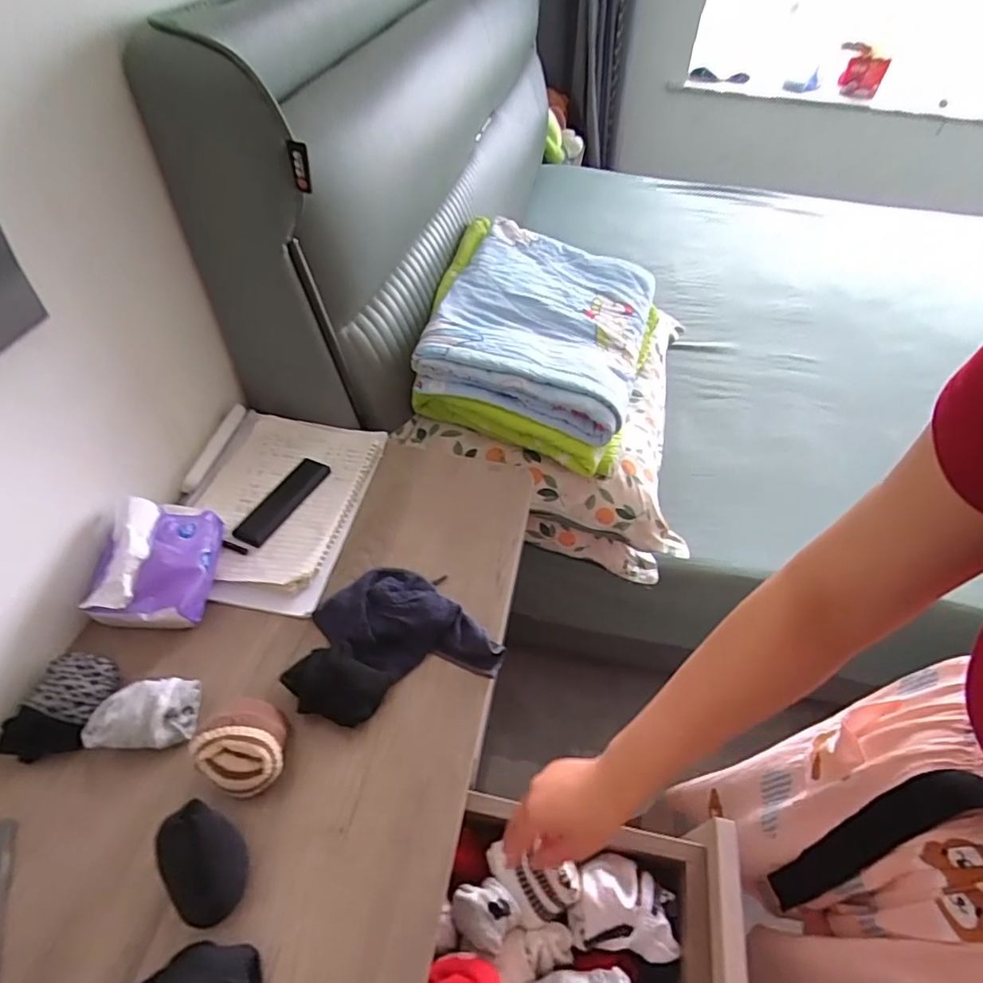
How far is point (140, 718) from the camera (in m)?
0.49
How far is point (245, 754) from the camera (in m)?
0.47
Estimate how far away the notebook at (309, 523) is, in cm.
71.9
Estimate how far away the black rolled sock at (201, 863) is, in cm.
45.0
